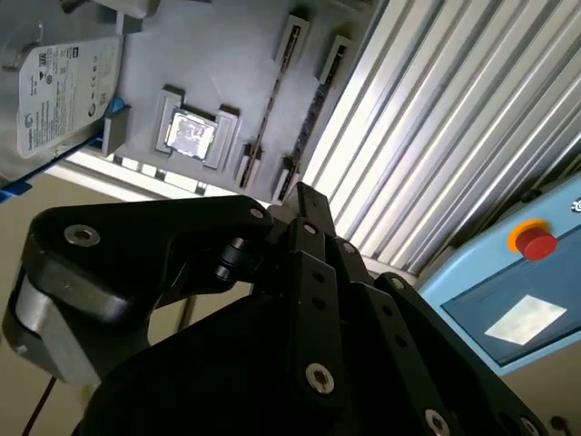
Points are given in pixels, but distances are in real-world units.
distance from the spot at pixel 165,229 to the spot at pixel 530,14 - 0.327 metres
distance from the spot at pixel 456,174 to the spot at pixel 332,83 - 0.152 metres
distance from the spot at pixel 470,245 to the spot at pixel 81,21 - 0.349 metres
depth reading for the spot at pixel 165,229 - 0.088 metres
